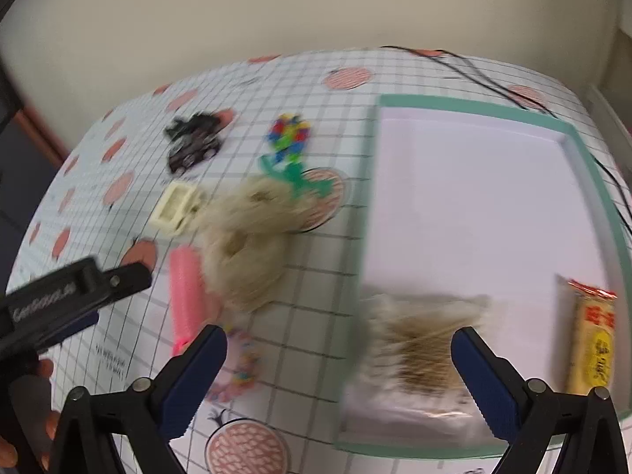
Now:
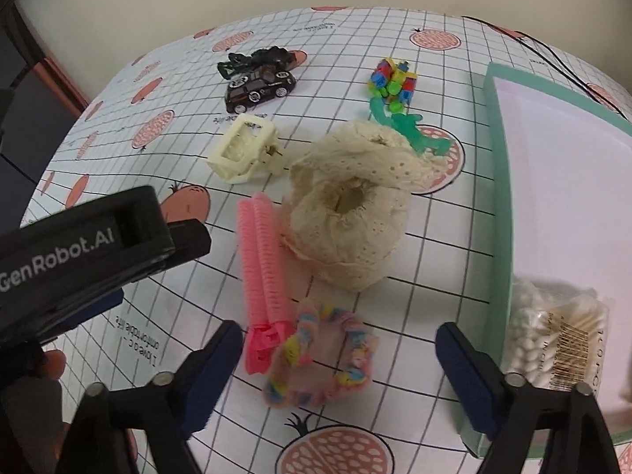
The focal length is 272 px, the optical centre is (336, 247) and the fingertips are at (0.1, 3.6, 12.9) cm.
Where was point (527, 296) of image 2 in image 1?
[378, 309]
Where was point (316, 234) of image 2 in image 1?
[214, 274]
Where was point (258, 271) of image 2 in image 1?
[181, 303]
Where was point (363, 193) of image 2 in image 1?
[246, 240]
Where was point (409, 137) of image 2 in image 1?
[294, 185]
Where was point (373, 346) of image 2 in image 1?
[257, 354]
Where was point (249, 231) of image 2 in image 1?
[175, 273]
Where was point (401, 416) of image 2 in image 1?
[289, 413]
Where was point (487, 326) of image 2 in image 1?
[349, 335]
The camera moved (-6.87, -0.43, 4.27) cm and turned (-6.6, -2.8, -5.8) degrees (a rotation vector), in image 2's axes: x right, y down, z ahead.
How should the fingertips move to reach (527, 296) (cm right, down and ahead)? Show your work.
Match in image 1: (378, 309)
Lens distortion: too large to triangulate
Depth by eye ~ 10.9 cm
Right of the camera ~ 9.5 cm
Down from the camera ~ 2.5 cm
From the fingertips = (right, down, depth) - fingertips = (9.5, 2.5, 10.9) - (0.1, 3.6, 12.9) = (9.4, -1.1, -2.0) cm
Would the fingertips close on that exact spot? no
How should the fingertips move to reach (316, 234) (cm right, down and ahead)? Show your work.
Match in image 1: (214, 274)
Lens distortion: too large to triangulate
Depth by eye ~ 14.3 cm
Right of the camera = (x - centre x) * depth / focal length = (316 - 336) * 14.3 / 272 = -1.1 cm
Down from the camera = (y - centre y) * depth / focal length = (234 - 247) * 14.3 / 272 = -0.7 cm
From the fingertips = (right, down, depth) - fingertips = (-1.1, -0.7, 14.3) - (0.1, 3.6, 12.9) = (-1.2, -4.3, 1.4) cm
Would the fingertips close on that exact spot? no
